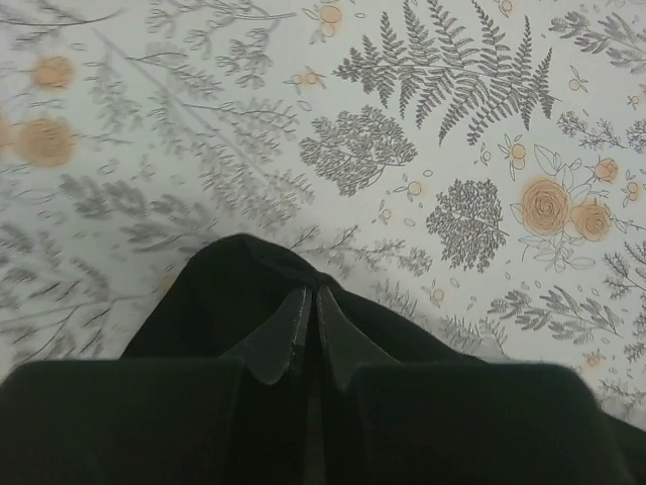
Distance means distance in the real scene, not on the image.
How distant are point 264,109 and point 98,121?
9.5 cm

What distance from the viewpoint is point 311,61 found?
9.61 inches

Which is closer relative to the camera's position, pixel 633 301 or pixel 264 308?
pixel 264 308

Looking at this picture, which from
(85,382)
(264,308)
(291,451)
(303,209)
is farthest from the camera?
(303,209)

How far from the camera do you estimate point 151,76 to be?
0.750 feet

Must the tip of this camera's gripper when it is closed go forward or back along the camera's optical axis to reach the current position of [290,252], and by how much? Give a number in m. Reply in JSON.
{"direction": "forward", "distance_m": 0.090}

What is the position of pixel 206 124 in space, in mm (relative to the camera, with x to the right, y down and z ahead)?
(-64, -72, 234)

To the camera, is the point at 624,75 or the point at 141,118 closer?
the point at 141,118

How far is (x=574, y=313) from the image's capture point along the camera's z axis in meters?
0.279

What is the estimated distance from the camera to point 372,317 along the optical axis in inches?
9.33

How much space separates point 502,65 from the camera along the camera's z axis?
26.7 centimetres

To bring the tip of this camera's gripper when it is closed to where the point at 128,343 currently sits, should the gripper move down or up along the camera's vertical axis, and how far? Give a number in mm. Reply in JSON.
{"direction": "down", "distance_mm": 38}

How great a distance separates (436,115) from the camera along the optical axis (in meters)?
0.259

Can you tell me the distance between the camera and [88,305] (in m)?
0.224

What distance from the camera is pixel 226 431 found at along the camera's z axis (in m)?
0.034

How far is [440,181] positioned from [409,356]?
0.114 m

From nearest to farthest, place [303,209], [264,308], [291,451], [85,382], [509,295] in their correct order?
[85,382], [291,451], [264,308], [303,209], [509,295]

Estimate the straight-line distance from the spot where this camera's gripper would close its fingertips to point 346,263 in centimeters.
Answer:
10.3

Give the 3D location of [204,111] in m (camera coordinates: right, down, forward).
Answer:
(-0.066, -0.080, 0.234)

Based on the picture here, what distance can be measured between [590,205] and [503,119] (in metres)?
0.091

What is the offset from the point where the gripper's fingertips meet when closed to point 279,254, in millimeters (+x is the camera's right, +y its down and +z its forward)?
(-20, -13, 81)

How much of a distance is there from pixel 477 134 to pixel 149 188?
0.696 ft

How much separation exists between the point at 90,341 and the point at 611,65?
0.392 metres

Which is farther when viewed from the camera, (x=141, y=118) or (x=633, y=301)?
(x=633, y=301)

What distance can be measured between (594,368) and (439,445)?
0.327 metres

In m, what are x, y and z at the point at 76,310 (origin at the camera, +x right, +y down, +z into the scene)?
(-0.136, 0.037, 0.223)

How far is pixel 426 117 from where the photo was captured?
25.8cm
